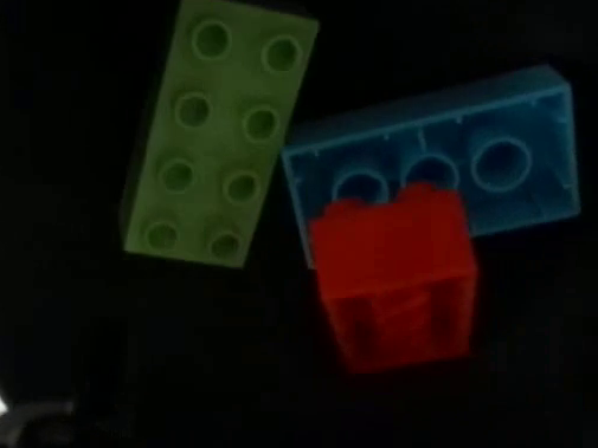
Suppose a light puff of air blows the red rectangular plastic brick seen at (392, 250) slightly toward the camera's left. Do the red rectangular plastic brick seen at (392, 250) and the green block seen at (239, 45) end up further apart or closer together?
Closer together
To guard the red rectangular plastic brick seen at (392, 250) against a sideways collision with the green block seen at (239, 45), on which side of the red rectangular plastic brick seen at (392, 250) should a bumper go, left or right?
Left
